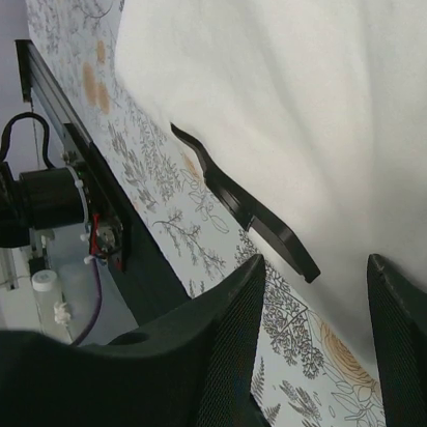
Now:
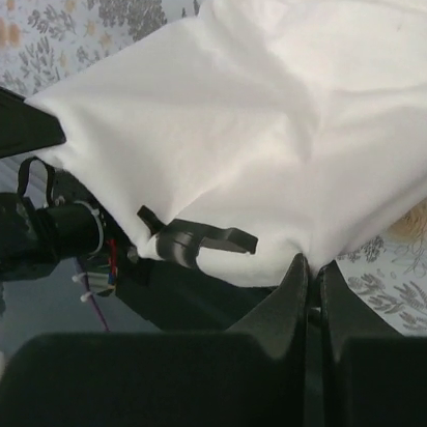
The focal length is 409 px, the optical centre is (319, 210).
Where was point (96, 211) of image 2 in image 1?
[80, 183]
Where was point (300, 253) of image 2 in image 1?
moved
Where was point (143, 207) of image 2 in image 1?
moved
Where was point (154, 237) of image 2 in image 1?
moved
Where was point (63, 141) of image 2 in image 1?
moved
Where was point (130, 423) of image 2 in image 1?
on the gripper
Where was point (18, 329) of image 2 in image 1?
[61, 259]
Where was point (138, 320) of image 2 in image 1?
[122, 302]
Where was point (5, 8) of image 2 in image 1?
out of view
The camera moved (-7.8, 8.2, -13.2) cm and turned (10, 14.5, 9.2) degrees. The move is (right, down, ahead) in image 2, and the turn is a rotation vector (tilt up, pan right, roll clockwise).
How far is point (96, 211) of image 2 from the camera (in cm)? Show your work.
Same point in image 1: (80, 183)
Lens distortion: small
Corrected for the turn = (80, 183) rotated by (-10, -14.5, -9.2) degrees = (-87, 314)
Shift in x = -87 - 96 = -183 px
Pixels from centre = -87 - 319 = -406 px
Depth = (focal length * move right - pixels from centre * move ahead) / shift = (409 * (-7.8) - (-406) * (-13.2)) / (-183) = (-3190.2 - 5359.2) / (-183) = -8549.4 / (-183) = 46.7 cm
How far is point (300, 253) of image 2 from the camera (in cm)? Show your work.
Same point in image 1: it moved, so can't triangulate
Depth: about 14.9 cm
